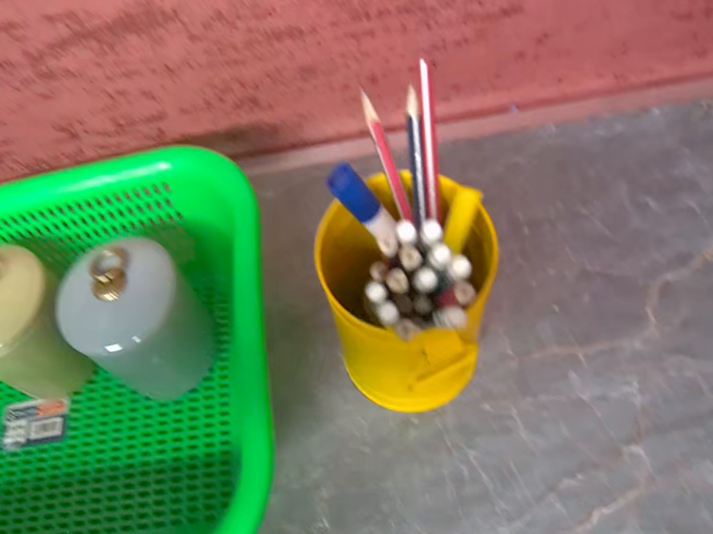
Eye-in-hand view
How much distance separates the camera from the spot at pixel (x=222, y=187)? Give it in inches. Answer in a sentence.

The spot at pixel (x=222, y=187) has a depth from the camera of 13.8 in.

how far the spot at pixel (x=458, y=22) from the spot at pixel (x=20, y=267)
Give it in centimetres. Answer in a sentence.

The Euclidean distance from the spot at pixel (x=458, y=22) to the spot at pixel (x=20, y=267) measures 35.4 cm.

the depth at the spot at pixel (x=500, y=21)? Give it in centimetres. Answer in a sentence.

In this image, the depth of the spot at pixel (x=500, y=21) is roughly 44.3 cm.

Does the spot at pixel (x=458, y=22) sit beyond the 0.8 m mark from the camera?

no

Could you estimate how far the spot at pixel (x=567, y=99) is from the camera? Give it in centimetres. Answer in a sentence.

In camera coordinates, the spot at pixel (x=567, y=99) has a depth of 50.6 cm.

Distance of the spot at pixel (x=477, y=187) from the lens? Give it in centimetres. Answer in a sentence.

In this image, the depth of the spot at pixel (x=477, y=187) is roughly 44.7 cm.

